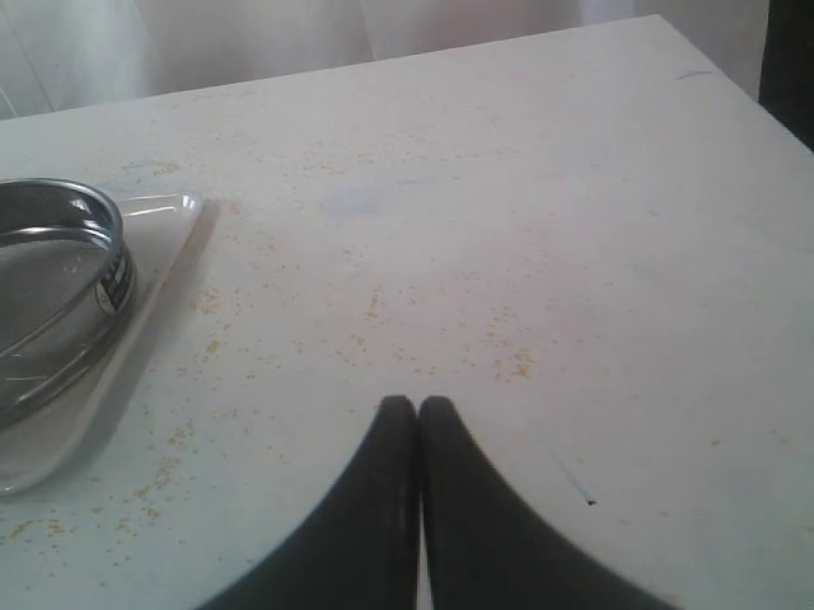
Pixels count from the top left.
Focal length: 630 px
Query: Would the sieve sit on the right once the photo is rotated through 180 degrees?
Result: Yes.
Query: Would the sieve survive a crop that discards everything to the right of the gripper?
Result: Yes.
